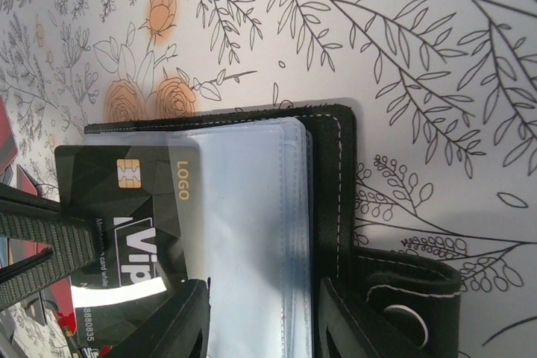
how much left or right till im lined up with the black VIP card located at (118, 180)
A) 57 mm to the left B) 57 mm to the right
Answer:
A) 57 mm to the left
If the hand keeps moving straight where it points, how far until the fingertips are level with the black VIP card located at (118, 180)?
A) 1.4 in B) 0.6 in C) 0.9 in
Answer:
A) 1.4 in
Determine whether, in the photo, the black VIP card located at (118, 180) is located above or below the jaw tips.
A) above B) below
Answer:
A) above
